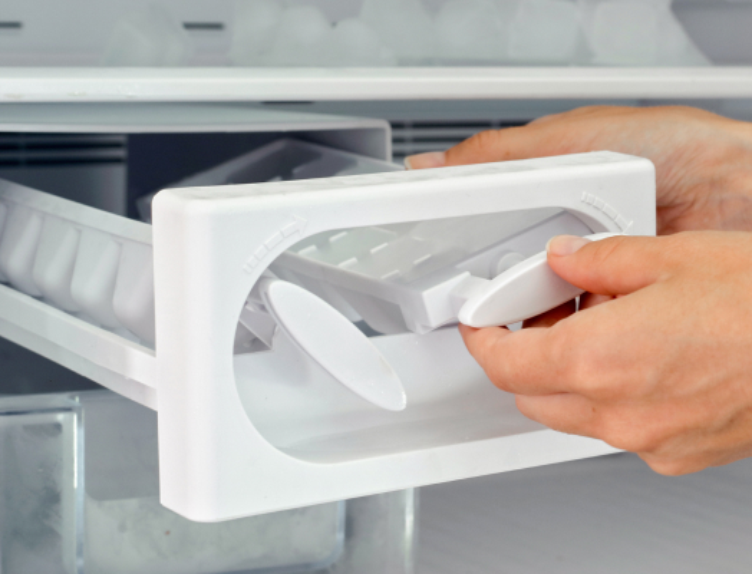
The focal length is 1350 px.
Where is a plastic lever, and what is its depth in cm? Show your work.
Position in the image: (520, 293)
Edges: (459, 320), (620, 234)
Size in pixels = √((620 - 459)² + (320 - 234)²) = 183 px
Real size ≈ 6.6 cm
Distance from the camera = focal length · real size / size in pixels = 1350 · 6.6 / 183 = 48.7 cm
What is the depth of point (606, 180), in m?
0.516
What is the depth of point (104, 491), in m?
0.635
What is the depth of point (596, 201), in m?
0.517
